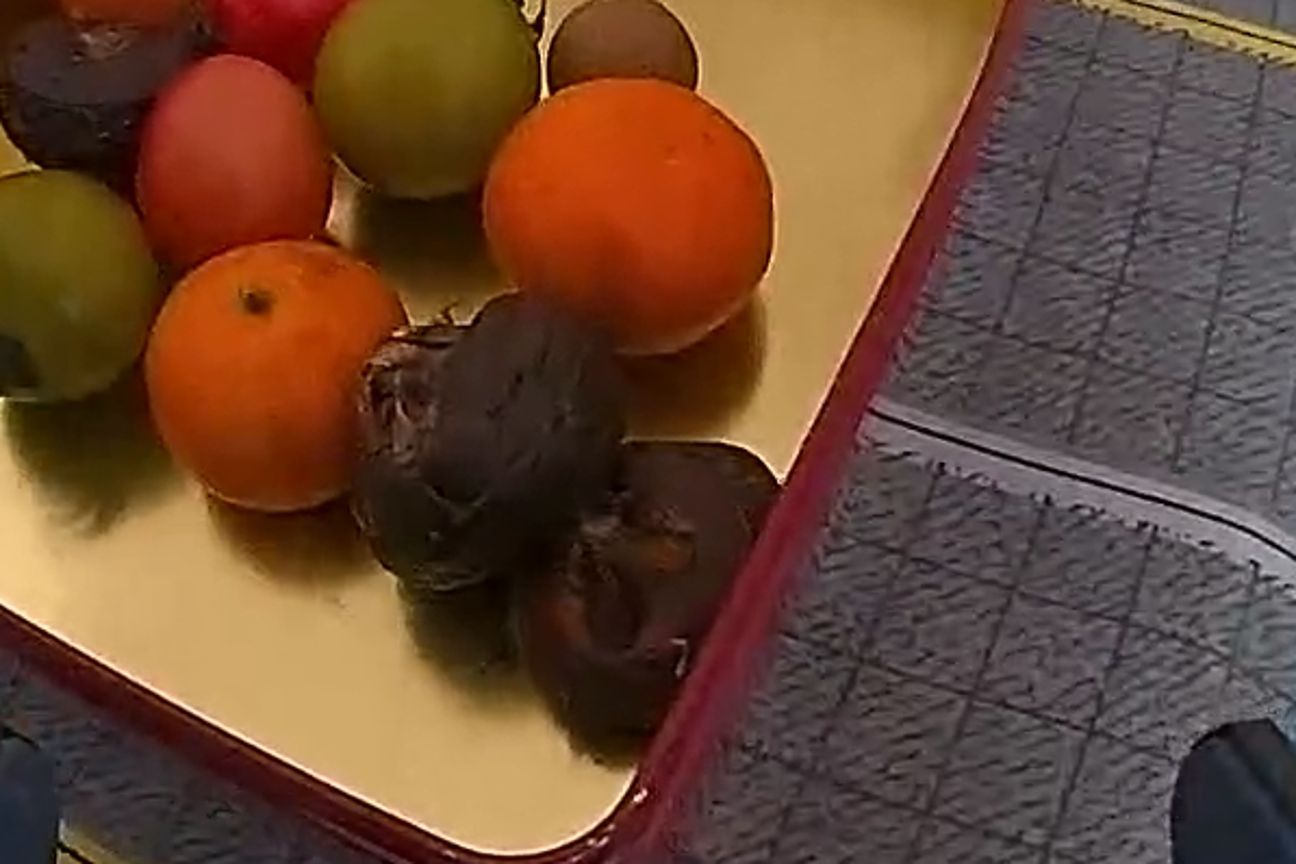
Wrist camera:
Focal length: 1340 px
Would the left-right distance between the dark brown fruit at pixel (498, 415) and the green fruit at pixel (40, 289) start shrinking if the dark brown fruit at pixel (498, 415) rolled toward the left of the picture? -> yes
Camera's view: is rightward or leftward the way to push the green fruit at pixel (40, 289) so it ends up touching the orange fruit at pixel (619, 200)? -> rightward
